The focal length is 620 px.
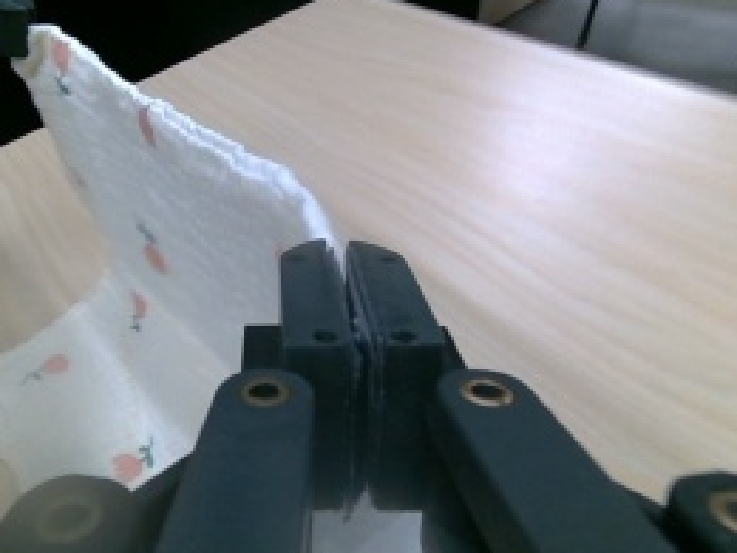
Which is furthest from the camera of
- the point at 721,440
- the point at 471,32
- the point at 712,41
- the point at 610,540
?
the point at 712,41

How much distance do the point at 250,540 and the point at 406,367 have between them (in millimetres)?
35

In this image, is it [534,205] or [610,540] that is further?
[534,205]

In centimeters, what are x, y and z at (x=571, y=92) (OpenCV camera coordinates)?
(15.7, -14.6, 50.7)

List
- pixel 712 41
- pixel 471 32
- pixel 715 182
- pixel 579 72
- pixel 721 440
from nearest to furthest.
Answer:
pixel 721 440, pixel 715 182, pixel 579 72, pixel 471 32, pixel 712 41

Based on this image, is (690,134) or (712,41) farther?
(712,41)

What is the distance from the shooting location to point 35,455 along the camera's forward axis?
309mm

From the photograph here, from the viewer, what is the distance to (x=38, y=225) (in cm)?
45.9

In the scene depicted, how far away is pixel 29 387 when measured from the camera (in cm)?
34.2

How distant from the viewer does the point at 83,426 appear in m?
0.32

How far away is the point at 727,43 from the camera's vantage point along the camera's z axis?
176.7 cm

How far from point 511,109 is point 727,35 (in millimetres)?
1643

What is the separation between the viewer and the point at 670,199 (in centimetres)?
40.7

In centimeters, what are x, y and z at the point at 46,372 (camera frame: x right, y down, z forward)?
(-19.3, 5.8, 34.8)

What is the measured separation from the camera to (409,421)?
0.261 feet

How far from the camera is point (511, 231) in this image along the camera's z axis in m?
0.40

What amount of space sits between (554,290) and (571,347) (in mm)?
40

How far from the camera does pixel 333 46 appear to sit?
24.36 inches

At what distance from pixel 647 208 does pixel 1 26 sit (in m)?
0.37

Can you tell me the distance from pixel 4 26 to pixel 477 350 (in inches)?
10.94

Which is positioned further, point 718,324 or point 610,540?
point 718,324

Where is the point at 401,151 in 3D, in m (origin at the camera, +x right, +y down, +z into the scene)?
(0.023, -0.095, 0.474)

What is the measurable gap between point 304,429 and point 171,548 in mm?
19
